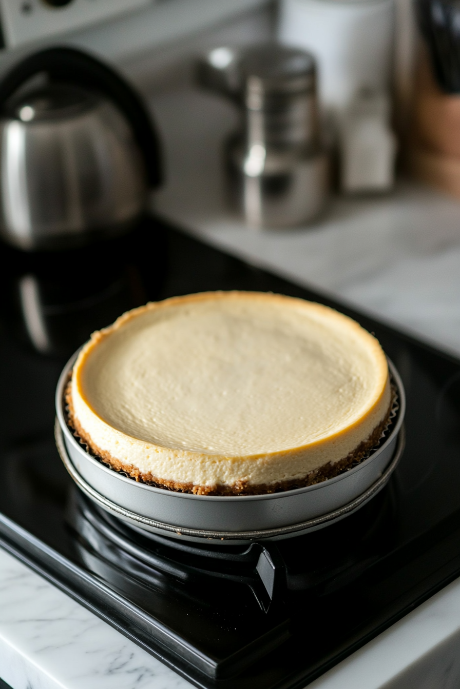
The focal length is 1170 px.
### What is the longest measurement of the cheesecake seen at column 229, row 393 (m)?
0.233 m

### the stainless steel canister seen at column 273, row 132, width
Give it in m.
0.099 m

### Tell me how long the graham cracker crust seen at column 238, row 484 is, end to end. Give it in m.
0.200 m

